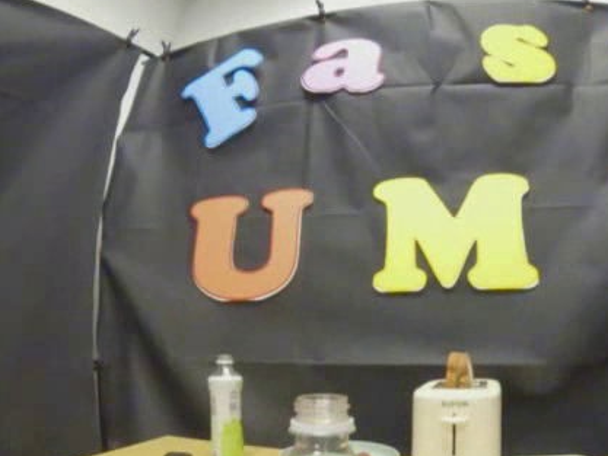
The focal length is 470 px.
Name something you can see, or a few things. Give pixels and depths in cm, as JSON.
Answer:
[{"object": "white toaster", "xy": [455, 437], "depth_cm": 52.3}]

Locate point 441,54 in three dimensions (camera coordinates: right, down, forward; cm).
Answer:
(32.5, -54.5, 111.6)

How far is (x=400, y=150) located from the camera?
1.058 m

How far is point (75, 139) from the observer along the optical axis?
1219mm

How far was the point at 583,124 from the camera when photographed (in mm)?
930

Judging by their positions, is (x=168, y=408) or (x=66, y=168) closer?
(x=168, y=408)

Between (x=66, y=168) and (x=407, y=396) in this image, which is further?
(x=66, y=168)

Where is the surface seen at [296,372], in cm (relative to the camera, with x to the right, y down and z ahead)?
(-1.8, 34.3, 93.9)

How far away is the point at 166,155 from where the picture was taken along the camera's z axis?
129.7 centimetres

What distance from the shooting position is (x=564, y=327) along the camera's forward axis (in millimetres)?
781

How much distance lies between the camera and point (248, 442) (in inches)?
35.99

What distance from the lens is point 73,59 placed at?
1.211 meters

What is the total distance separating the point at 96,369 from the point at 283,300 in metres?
0.581

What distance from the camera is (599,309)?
0.766m

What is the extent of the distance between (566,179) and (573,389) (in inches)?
20.08

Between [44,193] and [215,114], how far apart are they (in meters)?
0.518

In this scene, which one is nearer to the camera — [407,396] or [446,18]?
[407,396]

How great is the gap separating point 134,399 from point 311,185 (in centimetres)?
74.6
